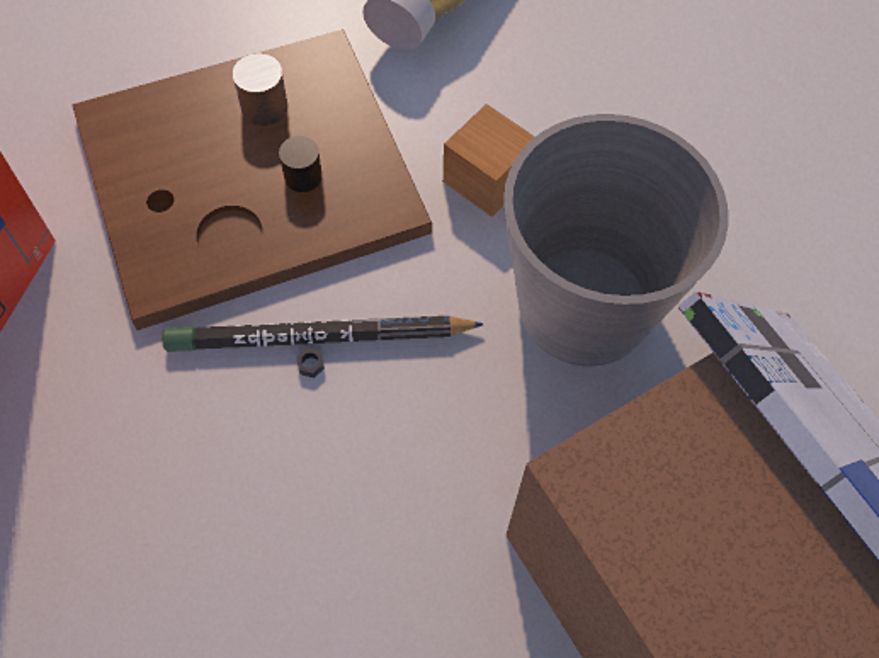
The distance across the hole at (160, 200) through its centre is 0.01 m.
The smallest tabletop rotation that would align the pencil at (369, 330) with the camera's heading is 85 deg.
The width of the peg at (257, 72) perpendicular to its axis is 0.02 m.
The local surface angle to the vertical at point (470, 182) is 0 deg.
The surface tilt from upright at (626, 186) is 9 deg.
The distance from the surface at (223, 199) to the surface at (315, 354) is 0.08 m.
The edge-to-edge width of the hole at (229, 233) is 0.03 m.
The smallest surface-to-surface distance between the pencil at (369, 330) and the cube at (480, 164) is 0.05 m.
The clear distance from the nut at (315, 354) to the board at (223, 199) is 0.03 m.
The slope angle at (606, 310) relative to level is 83 deg.
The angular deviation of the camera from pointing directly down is 26 deg.
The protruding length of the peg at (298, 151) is 0.02 m.
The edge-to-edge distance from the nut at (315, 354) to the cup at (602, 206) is 0.08 m.
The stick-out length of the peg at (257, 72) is 0.02 m.
